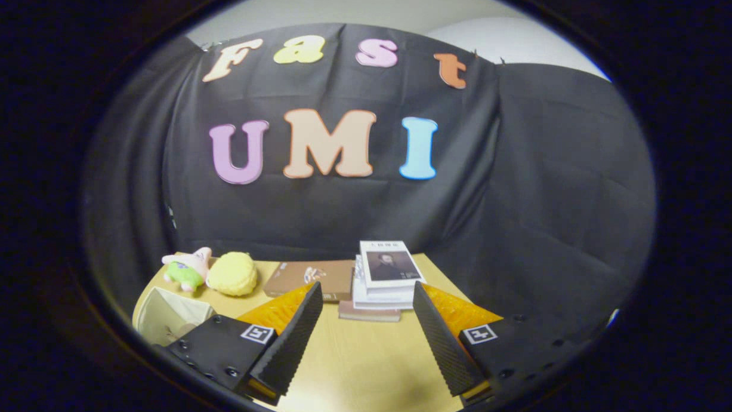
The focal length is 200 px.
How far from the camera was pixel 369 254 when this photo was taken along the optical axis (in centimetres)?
61.8

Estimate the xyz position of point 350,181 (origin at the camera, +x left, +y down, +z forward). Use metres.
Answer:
(0.065, -0.118, 0.802)

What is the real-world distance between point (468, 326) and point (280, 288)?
541 mm

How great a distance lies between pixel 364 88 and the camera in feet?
2.284

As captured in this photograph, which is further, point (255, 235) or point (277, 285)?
point (255, 235)

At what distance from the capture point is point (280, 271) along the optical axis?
56.4cm

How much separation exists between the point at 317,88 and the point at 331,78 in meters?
0.082

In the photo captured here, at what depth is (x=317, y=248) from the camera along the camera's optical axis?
0.867 meters

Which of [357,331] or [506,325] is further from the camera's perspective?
[357,331]

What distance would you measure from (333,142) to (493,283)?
3.776 ft

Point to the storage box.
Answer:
(168,320)

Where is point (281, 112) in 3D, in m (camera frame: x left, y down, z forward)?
(0.351, -0.442, 0.668)

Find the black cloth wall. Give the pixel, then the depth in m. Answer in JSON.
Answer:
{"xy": [323, 211], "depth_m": 0.820}

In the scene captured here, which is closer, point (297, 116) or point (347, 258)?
point (297, 116)

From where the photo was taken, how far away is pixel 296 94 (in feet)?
2.141

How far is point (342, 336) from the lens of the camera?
37.5 centimetres

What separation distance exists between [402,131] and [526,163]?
624 millimetres

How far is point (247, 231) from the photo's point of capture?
31.18 inches

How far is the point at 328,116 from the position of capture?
711 mm
